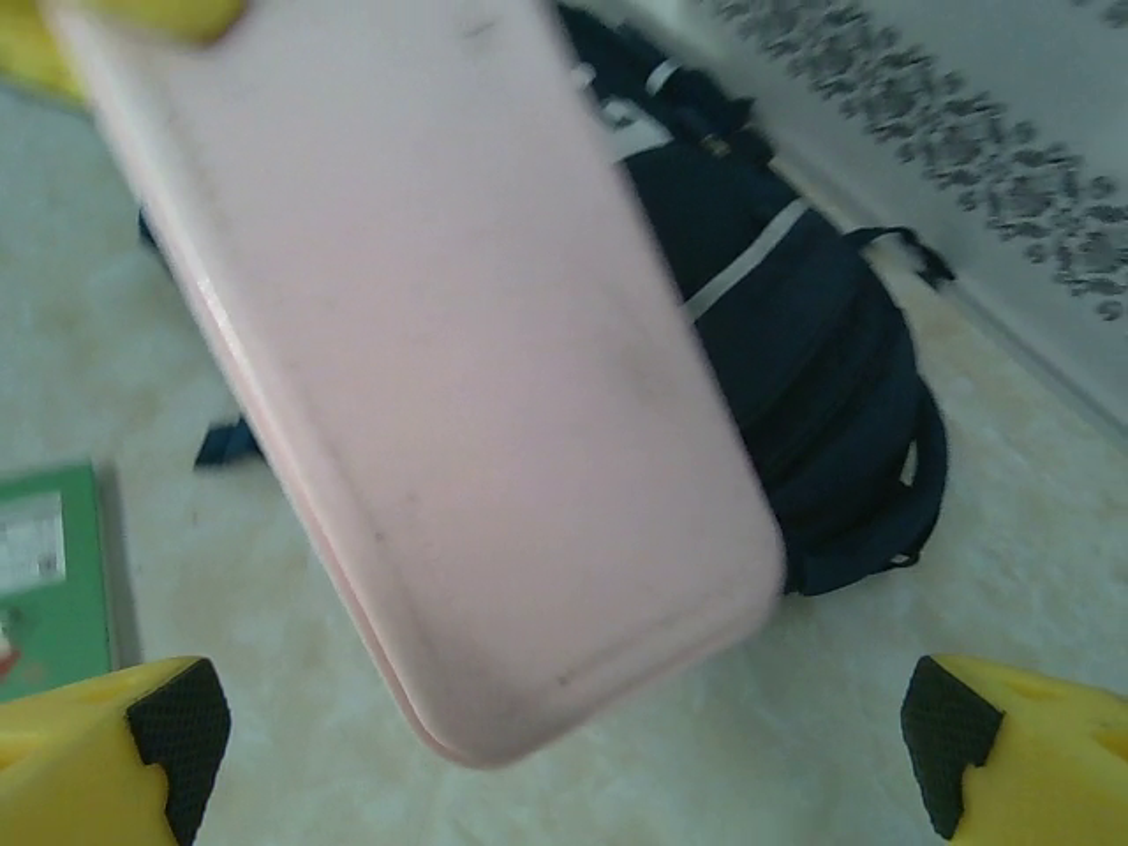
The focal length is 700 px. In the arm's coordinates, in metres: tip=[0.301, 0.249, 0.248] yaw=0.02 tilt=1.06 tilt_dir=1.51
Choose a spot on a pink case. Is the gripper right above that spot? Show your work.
Pink case: at (429, 291)
Where the gripper would land: (531, 756)
Gap right in the image: about -0.026 m
Gap up in the image: about 0.075 m
Image right, in the arm's axes = (cos(yaw), sin(yaw)) = (cos(0.02), sin(0.02)) = (1.000, 0.020)
Image up, in the arm's axes = (-sin(yaw), cos(yaw)) = (-0.020, 1.000)
Move = gap right * image right + gap up * image up = -0.026 * (1.000, 0.020) + 0.075 * (-0.020, 1.000) = (-0.028, 0.074) m
Goal = tip + move = (0.301, 0.249) + (-0.028, 0.074) = (0.273, 0.323) m
Distance to move = sqrt((-0.028)^2 + 0.074^2) = 0.079 m
Lined up (within 0.02 m)? 0.079 >= 0.02, so no
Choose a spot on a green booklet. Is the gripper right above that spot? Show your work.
Green booklet: at (57, 642)
Where the gripper would land: (531, 756)
Gap right in the image: about -0.183 m
Gap up in the image: about 0.066 m
Image right, in the arm's axes = (cos(yaw), sin(yaw)) = (cos(0.02), sin(0.02)) = (1.000, 0.020)
Image up, in the arm's axes = (-sin(yaw), cos(yaw)) = (-0.020, 1.000)
Move = gap right * image right + gap up * image up = -0.183 * (1.000, 0.020) + 0.066 * (-0.020, 1.000) = (-0.184, 0.062) m
Goal = tip + move = (0.301, 0.249) + (-0.184, 0.062) = (0.117, 0.311) m
Distance to move = sqrt((-0.184)^2 + 0.062^2) = 0.194 m
Lined up (within 0.02 m)? 0.194 >= 0.02, so no
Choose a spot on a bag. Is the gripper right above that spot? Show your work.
Bag: at (804, 335)
Where the gripper would land: (531, 756)
Gap right in the image: about 0.142 m
Gap up in the image: about 0.210 m
Image right, in the arm's axes = (cos(yaw), sin(yaw)) = (cos(0.02), sin(0.02)) = (1.000, 0.020)
Image up, in the arm's axes = (-sin(yaw), cos(yaw)) = (-0.020, 1.000)
Move = gap right * image right + gap up * image up = 0.142 * (1.000, 0.020) + 0.210 * (-0.020, 1.000) = (0.138, 0.213) m
Goal = tip + move = (0.301, 0.249) + (0.138, 0.213) = (0.439, 0.462) m
Distance to move = sqrt(0.138^2 + 0.213^2) = 0.254 m
Lined up (within 0.02 m)? 0.254 >= 0.02, so no
